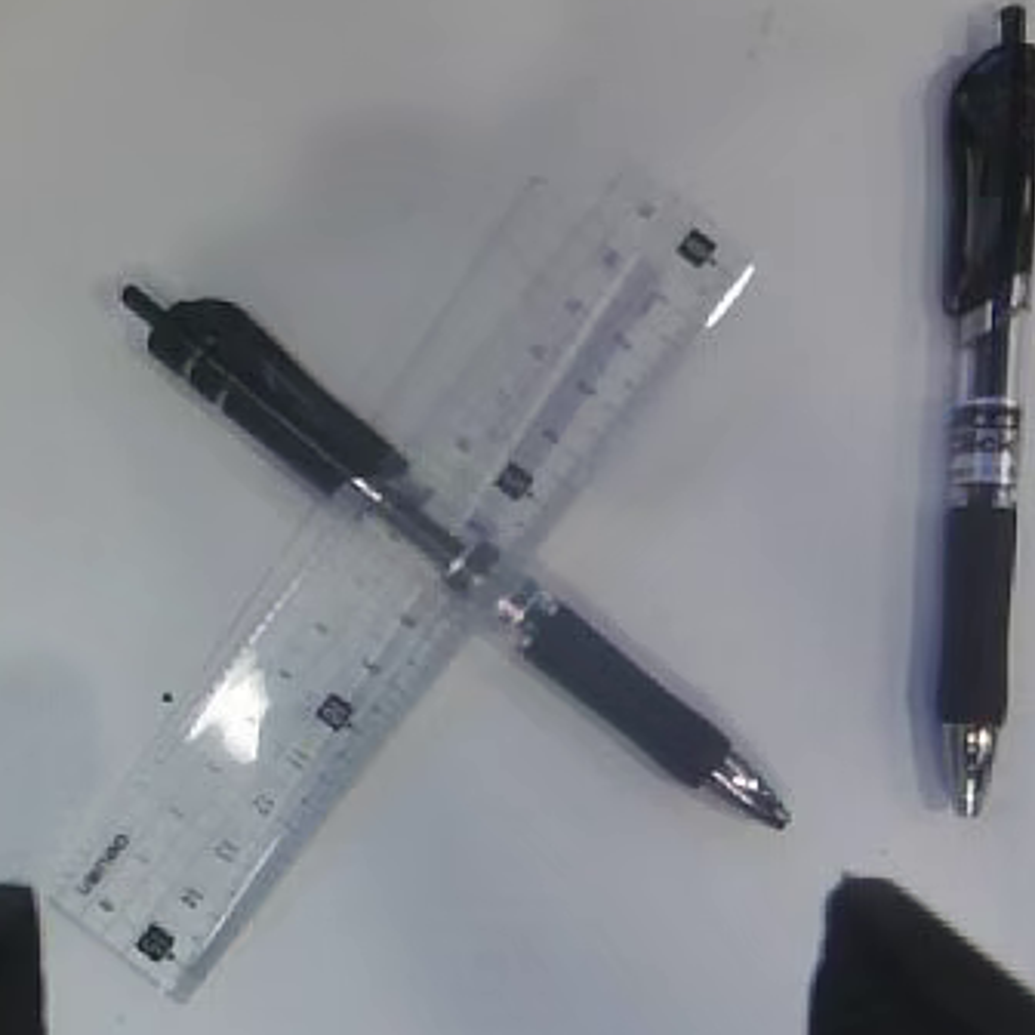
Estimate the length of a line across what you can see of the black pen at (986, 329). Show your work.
Real size: about 13.8 cm
Opposite edges: (969, 815), (997, 48)
Size in the image = sqrt((997 - 969)^2 + (815 - 48)^2) = 768 px
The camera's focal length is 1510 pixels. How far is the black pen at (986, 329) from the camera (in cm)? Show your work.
Distance from the camera = focal length * real size / size in the image = 1510 * 13.8 / 768 = 27.1 cm
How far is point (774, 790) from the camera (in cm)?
26.8
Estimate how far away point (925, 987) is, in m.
0.098
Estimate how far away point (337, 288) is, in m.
0.274
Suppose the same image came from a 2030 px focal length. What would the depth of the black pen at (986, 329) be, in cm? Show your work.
Distance from the camera = focal length * real size / size in the image = 2030 * 13.8 / 768 = 36.5 cm
